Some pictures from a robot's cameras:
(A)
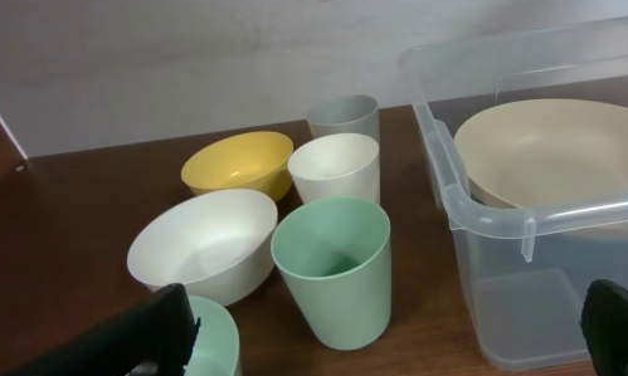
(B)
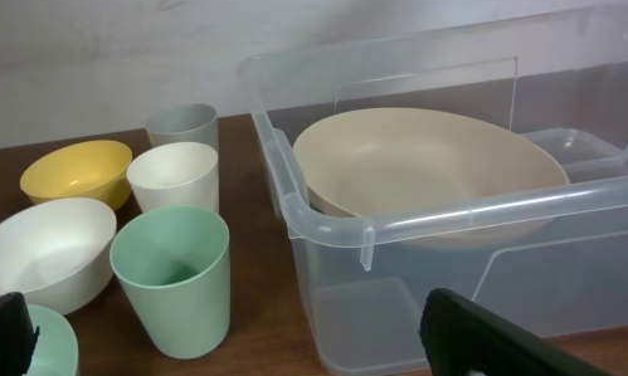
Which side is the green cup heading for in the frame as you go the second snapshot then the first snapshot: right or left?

right

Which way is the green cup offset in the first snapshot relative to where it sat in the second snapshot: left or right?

right

